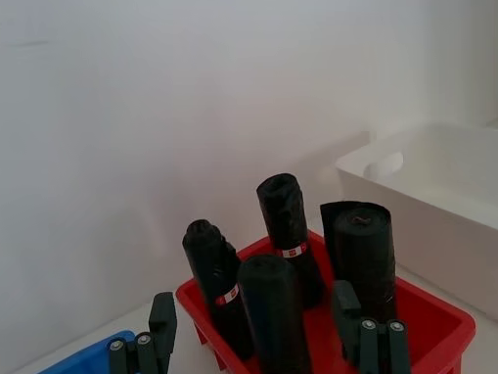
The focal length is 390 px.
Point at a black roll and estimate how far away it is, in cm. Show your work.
Location: (267, 278)
Endpoints: (248, 323), (301, 313)
Apparent span = sqrt((301 - 248)**2 + (323 - 313)**2) = 54 px
Actual span ~ 4.0 cm
Distance from the camera = focal length * actual span / apparent span = 390 * 4.0 / 54 = 28.9 cm
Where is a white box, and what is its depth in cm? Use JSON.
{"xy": [463, 190], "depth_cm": 56.9}
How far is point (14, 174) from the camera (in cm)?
41.5
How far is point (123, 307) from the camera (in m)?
0.521
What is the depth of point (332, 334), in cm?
41.5
